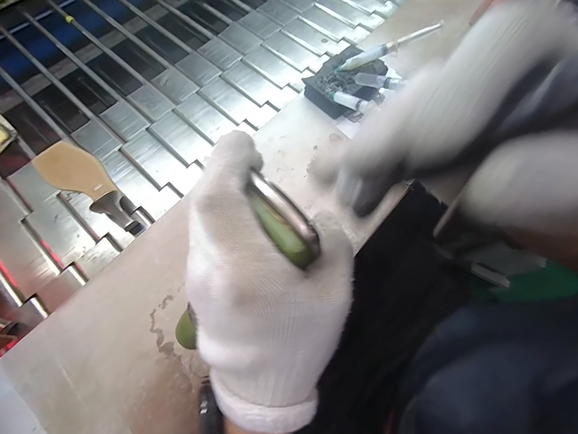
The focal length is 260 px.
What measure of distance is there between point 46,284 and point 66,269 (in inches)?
1.29

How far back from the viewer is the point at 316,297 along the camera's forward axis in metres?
0.146

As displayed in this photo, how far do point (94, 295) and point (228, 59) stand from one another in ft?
1.715

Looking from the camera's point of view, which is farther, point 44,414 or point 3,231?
point 3,231

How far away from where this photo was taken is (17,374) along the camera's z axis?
313mm

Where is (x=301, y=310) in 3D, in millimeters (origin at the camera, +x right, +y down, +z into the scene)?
(7, 49, 138)

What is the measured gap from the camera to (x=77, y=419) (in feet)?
0.981

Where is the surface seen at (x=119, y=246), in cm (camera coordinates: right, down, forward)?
(-27.7, 4.7, 42.9)

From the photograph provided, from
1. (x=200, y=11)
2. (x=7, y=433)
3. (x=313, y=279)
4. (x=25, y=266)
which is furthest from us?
(x=200, y=11)

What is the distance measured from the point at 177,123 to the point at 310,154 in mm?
280

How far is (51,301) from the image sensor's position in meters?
0.395

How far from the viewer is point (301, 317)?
138mm

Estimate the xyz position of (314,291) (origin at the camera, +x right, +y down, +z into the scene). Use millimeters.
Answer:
(14, 41, 145)

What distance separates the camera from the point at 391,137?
3.99 inches

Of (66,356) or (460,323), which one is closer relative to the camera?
(66,356)

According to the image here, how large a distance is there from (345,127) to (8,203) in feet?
1.957

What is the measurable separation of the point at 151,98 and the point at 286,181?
0.362 metres

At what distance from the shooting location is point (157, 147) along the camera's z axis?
497mm

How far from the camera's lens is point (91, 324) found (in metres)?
0.328

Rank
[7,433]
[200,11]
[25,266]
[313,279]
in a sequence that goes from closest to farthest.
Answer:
1. [313,279]
2. [7,433]
3. [25,266]
4. [200,11]

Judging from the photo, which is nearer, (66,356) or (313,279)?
(313,279)

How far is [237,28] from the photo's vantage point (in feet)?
2.035

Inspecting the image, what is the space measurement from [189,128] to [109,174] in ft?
0.544
